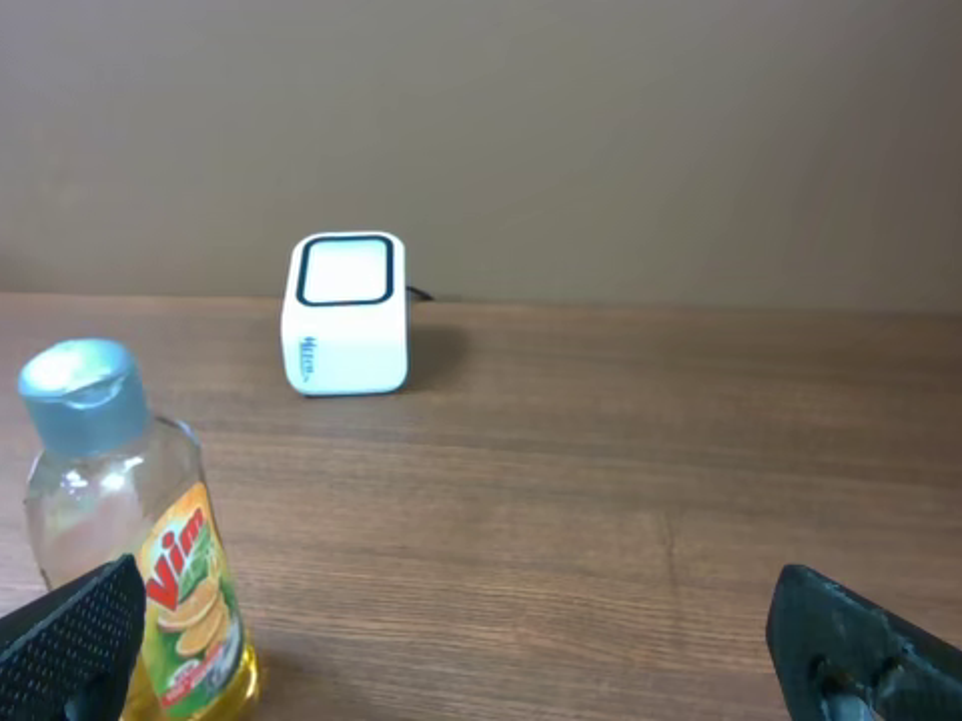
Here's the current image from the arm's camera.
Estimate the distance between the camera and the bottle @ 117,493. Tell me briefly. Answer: Around 197mm.
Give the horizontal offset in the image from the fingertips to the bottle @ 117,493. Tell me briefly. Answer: Roughly 104mm left.
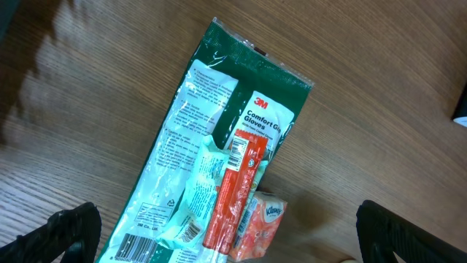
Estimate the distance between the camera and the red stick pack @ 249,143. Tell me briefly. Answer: Around 230mm.
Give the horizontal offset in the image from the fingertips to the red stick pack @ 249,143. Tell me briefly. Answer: Roughly 15mm right.
